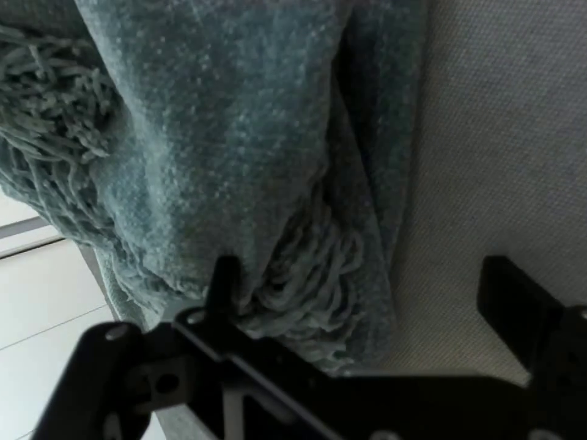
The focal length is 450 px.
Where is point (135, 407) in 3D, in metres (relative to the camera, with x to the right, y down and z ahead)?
(-0.039, 0.046, 0.109)

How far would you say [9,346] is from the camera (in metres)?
1.966

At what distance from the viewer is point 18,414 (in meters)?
1.906

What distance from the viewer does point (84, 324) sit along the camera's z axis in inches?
85.53

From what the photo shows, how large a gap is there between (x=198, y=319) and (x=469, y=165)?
4.00 inches

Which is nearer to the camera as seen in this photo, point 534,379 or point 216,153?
point 534,379

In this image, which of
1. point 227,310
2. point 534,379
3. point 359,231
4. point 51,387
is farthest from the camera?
point 51,387

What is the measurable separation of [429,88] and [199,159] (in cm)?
8.0

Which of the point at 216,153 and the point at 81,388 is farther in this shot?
the point at 216,153

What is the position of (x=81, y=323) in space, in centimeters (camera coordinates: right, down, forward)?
(-104.3, 51.1, 216.5)

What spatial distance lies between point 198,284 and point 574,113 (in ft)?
0.426

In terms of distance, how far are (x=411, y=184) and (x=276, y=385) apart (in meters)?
0.108

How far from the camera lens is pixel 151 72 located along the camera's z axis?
0.135 m

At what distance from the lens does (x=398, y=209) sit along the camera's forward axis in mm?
170

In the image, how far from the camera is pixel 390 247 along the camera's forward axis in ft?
0.582

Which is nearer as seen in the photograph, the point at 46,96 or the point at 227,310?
the point at 227,310

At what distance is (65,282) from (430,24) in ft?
7.804

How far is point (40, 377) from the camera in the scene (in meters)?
1.996

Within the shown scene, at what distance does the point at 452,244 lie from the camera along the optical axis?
0.167 m

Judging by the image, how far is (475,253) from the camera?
16.1cm

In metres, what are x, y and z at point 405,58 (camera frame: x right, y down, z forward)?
(0.036, -0.052, 0.146)

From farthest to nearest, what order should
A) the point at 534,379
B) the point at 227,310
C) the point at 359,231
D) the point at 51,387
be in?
the point at 51,387 → the point at 359,231 → the point at 227,310 → the point at 534,379
